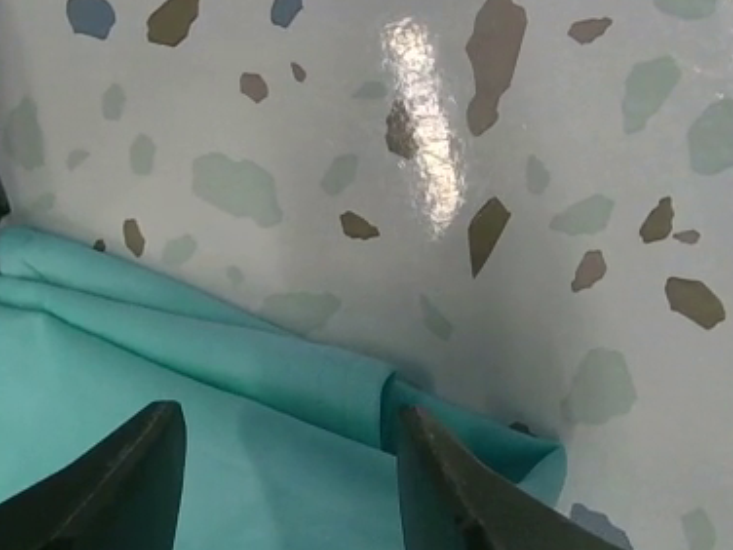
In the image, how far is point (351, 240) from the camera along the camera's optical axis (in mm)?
189

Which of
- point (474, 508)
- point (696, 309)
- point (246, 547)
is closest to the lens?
point (474, 508)

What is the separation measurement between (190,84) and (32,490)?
0.417 feet

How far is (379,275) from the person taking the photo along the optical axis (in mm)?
188

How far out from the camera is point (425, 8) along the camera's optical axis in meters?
0.176

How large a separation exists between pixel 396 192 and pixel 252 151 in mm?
39

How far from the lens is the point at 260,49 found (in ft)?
0.620

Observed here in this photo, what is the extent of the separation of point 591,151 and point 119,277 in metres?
0.124

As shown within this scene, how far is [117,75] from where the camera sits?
20.1cm

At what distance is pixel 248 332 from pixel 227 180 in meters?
0.040

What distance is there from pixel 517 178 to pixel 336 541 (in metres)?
0.097

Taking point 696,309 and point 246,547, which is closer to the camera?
point 696,309

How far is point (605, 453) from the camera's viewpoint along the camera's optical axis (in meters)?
0.178

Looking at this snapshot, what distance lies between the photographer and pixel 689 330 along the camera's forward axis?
0.169 m

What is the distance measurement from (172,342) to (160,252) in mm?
27

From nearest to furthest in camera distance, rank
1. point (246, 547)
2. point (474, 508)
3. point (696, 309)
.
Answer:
1. point (474, 508)
2. point (696, 309)
3. point (246, 547)

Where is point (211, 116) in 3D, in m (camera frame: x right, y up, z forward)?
(-0.040, 0.041, 0.195)

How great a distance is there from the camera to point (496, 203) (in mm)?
178

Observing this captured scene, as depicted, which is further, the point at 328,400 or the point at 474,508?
the point at 328,400

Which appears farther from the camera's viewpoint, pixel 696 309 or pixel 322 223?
pixel 322 223

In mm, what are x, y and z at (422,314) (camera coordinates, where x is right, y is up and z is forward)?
(13, -10, 186)

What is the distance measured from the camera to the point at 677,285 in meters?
0.169

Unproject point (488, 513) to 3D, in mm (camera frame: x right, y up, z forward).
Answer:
(14, -28, 90)
